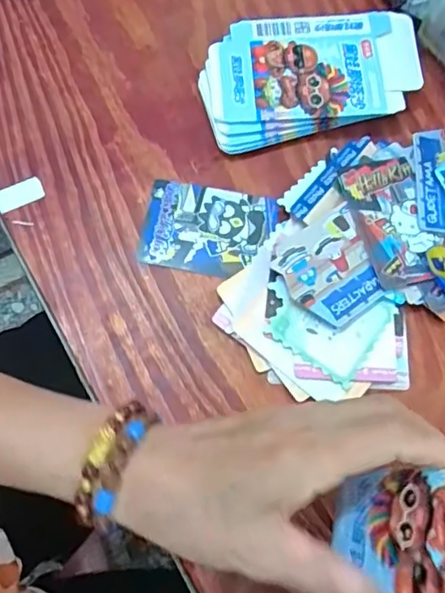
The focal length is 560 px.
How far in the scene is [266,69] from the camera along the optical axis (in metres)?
0.395

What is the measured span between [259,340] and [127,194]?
13.7cm

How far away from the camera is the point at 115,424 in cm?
25.9

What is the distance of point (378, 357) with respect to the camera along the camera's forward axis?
0.352m

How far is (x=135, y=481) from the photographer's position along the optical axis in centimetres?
24.6

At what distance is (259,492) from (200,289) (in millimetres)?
165

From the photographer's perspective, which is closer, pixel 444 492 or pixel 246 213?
pixel 444 492

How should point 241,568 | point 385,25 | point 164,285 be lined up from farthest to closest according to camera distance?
point 385,25 → point 164,285 → point 241,568

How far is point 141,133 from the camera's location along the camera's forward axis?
402mm

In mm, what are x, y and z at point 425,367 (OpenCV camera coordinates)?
(128, 44, 357)

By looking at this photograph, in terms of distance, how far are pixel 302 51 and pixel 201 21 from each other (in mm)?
90

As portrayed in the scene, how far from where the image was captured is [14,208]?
1.257ft

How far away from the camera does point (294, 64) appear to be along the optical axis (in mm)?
397

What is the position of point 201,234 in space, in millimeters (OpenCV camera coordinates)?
(-14, -42, 378)

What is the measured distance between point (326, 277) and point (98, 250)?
0.494 feet

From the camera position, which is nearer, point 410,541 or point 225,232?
point 410,541

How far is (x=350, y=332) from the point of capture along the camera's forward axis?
35.2cm

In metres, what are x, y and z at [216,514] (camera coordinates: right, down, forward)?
(-0.003, 0.091, 0.233)

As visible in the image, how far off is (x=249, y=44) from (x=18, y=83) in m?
0.175

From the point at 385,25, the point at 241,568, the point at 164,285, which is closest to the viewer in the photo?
the point at 241,568

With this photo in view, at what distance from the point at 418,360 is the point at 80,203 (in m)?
0.247

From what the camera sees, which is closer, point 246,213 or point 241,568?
point 241,568

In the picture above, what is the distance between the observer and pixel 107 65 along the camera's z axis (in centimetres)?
42.0
